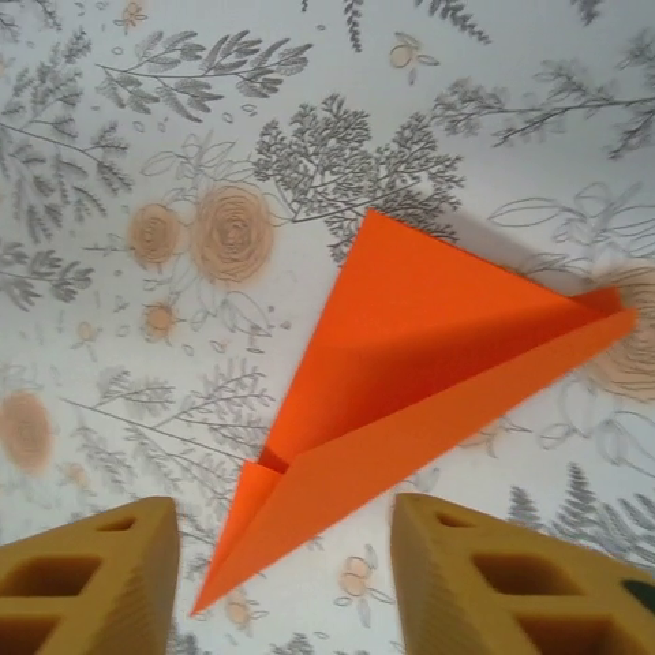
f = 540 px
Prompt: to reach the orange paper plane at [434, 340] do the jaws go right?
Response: yes

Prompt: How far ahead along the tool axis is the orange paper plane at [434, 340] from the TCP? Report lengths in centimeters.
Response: 8.9 centimeters in the pointing direction.

